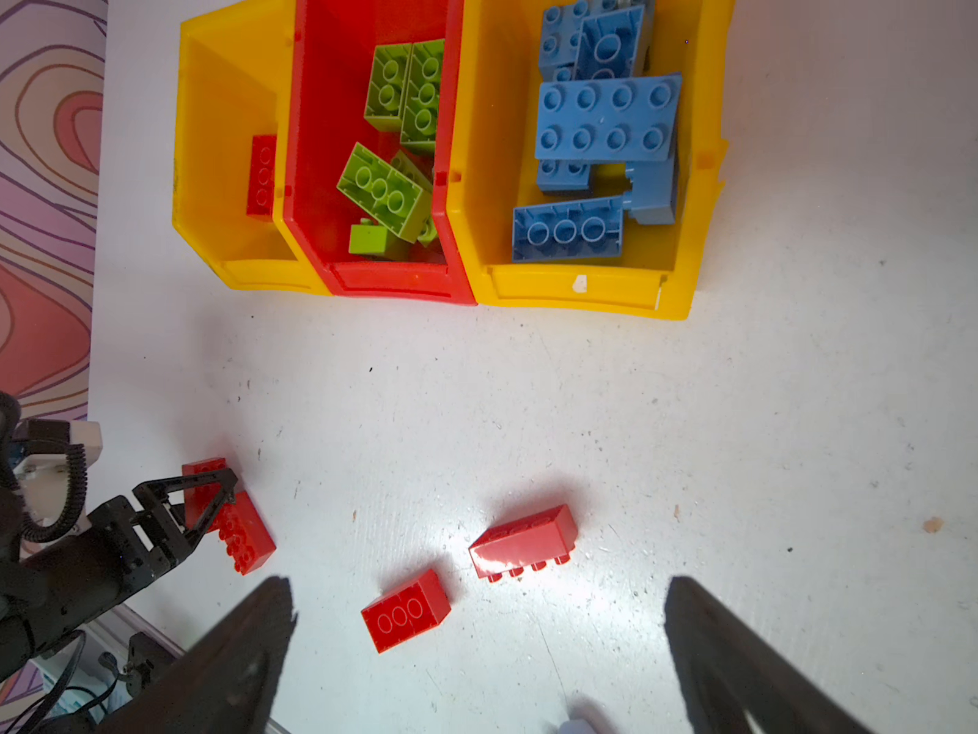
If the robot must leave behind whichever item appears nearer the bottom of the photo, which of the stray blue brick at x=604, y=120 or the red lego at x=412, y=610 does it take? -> the stray blue brick
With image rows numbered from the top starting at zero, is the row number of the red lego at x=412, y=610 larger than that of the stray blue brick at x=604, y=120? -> yes
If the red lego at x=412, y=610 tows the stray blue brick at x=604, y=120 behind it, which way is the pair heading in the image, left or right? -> left
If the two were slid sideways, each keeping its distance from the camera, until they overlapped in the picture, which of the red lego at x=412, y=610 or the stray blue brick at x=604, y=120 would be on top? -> the stray blue brick
